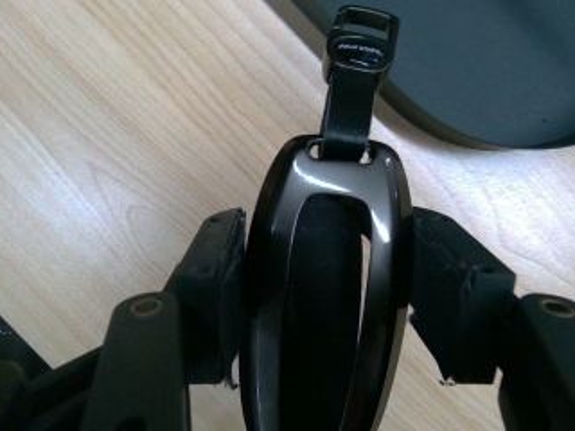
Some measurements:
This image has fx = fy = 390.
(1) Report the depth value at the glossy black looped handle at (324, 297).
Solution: about 83 mm
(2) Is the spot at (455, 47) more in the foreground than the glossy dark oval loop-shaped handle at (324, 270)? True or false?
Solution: false
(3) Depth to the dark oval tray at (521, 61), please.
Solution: about 179 mm
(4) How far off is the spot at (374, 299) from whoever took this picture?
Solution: about 82 mm
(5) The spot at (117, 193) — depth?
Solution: about 206 mm
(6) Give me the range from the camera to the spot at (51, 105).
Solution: about 204 mm
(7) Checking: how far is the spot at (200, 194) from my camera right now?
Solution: about 202 mm
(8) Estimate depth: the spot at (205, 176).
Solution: about 200 mm
